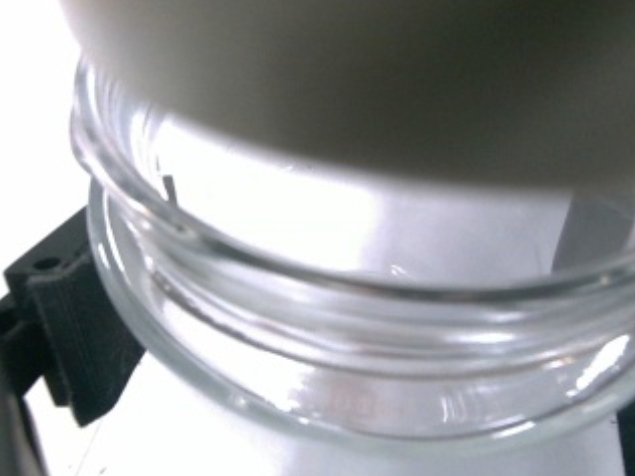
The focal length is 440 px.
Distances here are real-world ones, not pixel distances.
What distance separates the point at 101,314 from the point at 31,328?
10mm

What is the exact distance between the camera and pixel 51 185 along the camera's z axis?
0.236 meters

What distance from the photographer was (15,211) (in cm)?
22.5

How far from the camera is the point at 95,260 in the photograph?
0.258ft

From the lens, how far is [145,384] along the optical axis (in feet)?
0.588

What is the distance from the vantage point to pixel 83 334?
7.6 centimetres

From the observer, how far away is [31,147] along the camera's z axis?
251 mm

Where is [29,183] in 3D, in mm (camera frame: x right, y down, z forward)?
(-150, -28, 235)

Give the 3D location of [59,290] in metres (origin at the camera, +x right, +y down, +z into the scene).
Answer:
(-0.041, 0.008, 0.073)

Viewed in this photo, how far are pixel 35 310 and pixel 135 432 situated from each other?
11.6 cm

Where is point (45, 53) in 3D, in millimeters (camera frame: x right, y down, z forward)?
(-184, -126, 306)

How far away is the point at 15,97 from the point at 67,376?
0.879ft

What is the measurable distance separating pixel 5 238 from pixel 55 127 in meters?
0.079

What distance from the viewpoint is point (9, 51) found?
0.306 m

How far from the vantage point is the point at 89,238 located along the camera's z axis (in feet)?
0.268

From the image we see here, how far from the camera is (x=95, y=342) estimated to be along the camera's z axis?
0.078m
